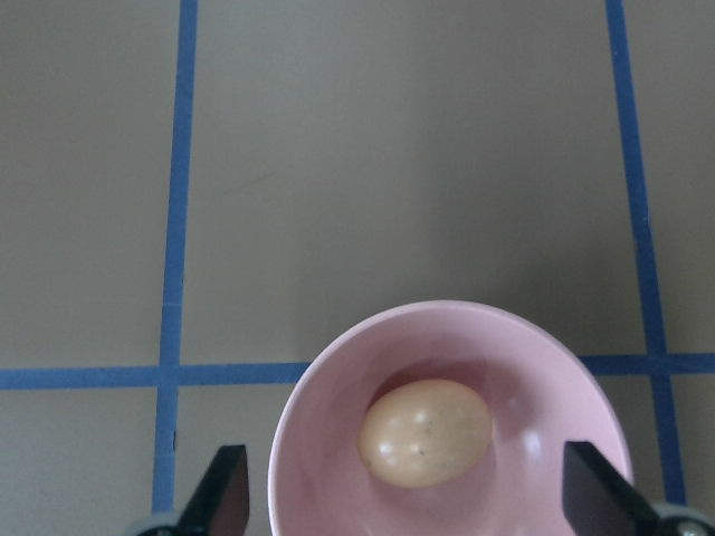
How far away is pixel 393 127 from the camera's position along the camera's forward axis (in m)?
0.28

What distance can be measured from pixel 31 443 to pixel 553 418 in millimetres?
242

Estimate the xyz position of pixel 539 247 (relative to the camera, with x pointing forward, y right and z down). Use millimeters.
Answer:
(264, 90, -10)

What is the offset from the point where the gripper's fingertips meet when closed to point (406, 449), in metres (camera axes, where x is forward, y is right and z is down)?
(0.055, 0.006, 0.018)

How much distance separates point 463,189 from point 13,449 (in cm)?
25.4

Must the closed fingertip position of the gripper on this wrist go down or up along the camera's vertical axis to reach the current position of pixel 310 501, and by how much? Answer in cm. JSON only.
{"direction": "down", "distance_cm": 4.0}

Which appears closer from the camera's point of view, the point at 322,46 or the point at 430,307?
the point at 430,307

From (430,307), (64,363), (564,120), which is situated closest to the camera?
(430,307)

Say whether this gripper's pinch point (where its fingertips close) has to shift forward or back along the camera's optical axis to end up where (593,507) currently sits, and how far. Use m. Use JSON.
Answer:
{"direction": "back", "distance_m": 0.034}

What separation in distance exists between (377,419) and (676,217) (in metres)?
0.18

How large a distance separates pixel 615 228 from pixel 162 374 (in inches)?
9.39

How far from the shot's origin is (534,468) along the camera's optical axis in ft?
0.76

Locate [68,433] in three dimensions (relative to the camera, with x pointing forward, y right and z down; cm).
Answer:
(24.6, -14.0, 8.0)

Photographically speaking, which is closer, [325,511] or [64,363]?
[325,511]

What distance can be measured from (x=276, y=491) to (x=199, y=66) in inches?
8.71

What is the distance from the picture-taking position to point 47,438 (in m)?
0.24

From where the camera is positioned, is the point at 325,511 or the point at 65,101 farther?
the point at 65,101

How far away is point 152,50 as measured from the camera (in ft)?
0.93

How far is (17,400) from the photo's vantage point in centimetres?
24.9

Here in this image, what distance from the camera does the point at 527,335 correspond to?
8.20 inches

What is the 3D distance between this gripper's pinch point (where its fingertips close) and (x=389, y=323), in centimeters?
6.3

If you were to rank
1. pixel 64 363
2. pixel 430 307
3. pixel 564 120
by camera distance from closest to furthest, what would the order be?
1. pixel 430 307
2. pixel 64 363
3. pixel 564 120

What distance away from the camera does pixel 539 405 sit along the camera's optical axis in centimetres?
22.7

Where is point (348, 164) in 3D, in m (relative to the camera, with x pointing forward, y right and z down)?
(0.272, -0.008, -0.054)

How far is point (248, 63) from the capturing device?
0.928 ft

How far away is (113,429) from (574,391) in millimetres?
210

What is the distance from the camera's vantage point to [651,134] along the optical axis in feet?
0.90
